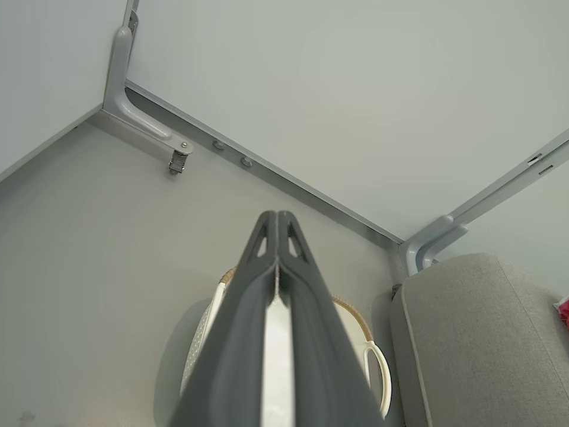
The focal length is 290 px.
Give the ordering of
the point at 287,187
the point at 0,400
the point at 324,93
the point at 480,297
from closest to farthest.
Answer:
the point at 0,400, the point at 480,297, the point at 324,93, the point at 287,187

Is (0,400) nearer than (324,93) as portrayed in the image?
Yes

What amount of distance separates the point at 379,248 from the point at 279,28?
2.359 ft

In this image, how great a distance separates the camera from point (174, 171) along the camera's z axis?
25.59 inches

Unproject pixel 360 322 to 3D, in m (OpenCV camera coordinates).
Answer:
(0.134, 0.192, 0.523)

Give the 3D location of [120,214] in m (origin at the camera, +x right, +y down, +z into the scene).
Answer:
(-0.323, 0.003, 0.550)

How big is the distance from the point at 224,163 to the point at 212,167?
0.050 meters

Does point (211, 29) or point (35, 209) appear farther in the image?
point (211, 29)

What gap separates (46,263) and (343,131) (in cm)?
66.2

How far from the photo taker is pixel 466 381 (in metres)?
0.499

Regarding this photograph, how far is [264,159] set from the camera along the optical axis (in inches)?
31.17

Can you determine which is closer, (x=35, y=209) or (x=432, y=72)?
(x=35, y=209)

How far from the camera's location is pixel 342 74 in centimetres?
62.7

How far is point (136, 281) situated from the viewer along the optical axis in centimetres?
49.4

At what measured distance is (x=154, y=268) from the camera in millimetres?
525

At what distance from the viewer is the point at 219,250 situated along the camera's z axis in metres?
0.629

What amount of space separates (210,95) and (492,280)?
0.719m

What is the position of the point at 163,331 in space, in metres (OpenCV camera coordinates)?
(-0.201, 0.196, 0.472)

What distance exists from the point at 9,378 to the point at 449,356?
0.686 m

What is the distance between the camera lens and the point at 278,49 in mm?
603

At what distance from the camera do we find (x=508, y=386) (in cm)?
45.1

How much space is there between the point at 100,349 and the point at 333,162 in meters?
0.643

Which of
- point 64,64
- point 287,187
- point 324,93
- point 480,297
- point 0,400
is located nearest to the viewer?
point 0,400
